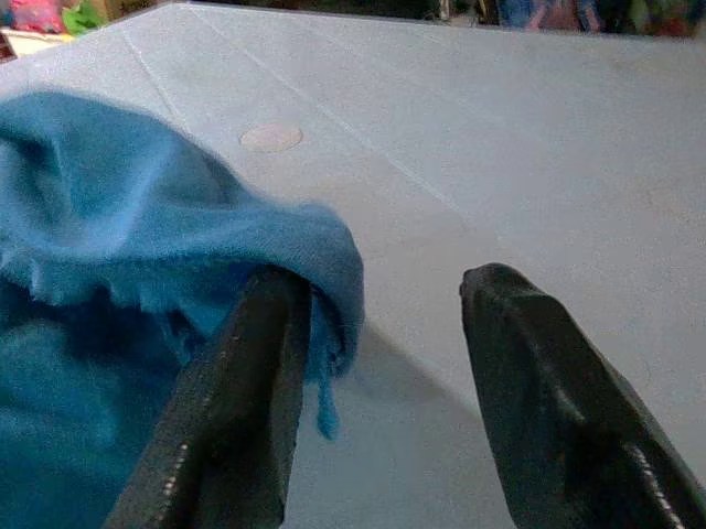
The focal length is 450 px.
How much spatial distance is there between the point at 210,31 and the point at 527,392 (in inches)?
24.81

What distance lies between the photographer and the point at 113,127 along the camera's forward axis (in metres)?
0.133

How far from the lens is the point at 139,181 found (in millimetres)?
114

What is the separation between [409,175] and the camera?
0.297m

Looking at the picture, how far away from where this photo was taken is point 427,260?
0.762 ft

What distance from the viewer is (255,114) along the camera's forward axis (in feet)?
1.231

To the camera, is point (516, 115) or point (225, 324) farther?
point (516, 115)

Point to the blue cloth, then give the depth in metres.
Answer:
[122, 187], 0.118 metres

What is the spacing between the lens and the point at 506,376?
7.5 cm

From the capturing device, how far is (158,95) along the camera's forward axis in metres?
0.410

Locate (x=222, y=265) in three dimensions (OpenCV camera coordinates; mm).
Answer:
(-27, 1, 92)

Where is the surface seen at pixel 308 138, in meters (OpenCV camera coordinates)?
(-0.034, -0.092, 0.339)

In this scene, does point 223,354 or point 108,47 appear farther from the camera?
point 108,47

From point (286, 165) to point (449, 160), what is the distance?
11.4 centimetres

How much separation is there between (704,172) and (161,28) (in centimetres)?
61.6

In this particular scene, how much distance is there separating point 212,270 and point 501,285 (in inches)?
2.30

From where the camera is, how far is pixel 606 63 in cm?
46.6

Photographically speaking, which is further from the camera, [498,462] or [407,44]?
[407,44]
